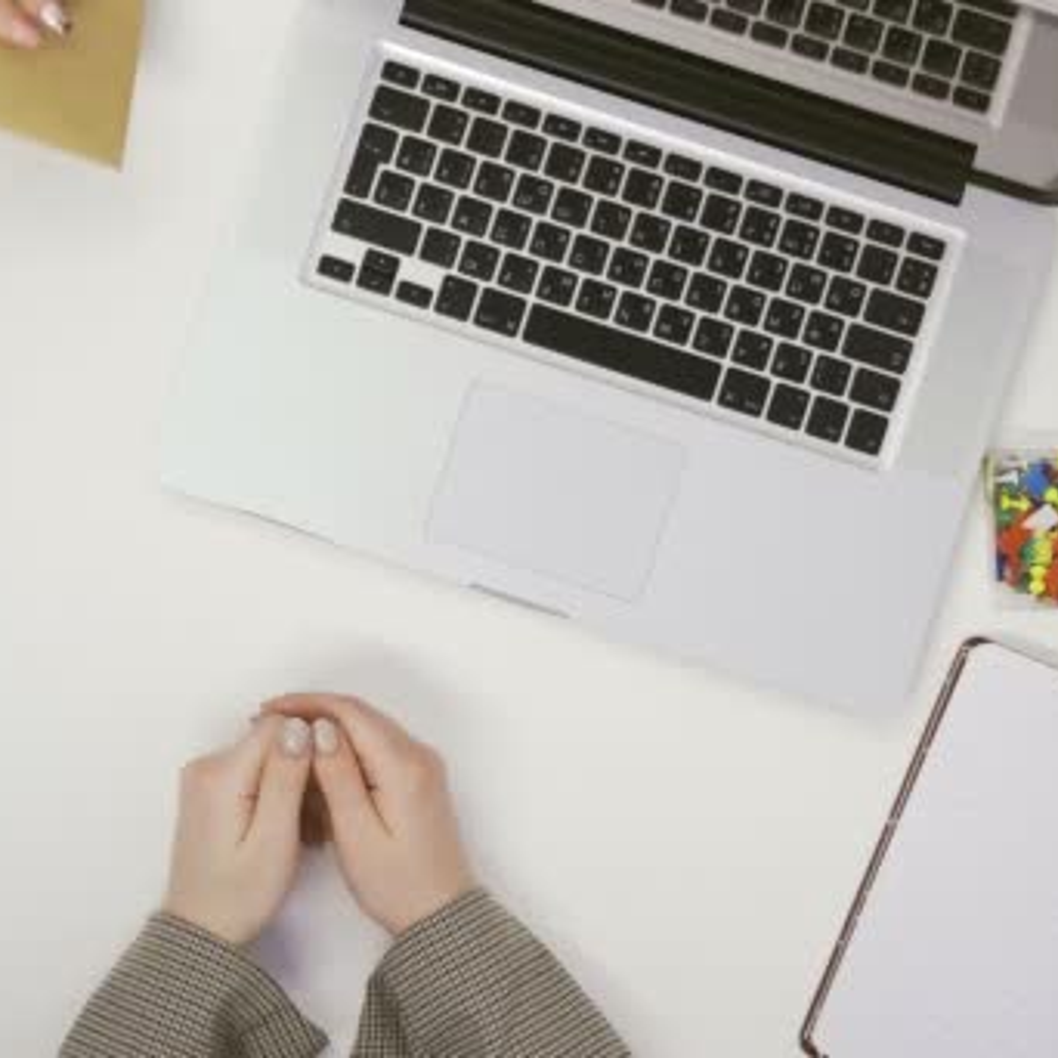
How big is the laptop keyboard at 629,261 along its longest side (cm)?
The span of the laptop keyboard at 629,261 along its longest direction is 26.1 cm.
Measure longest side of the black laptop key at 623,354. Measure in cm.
Lengthwise, the black laptop key at 623,354 comes in at around 8.6 cm.
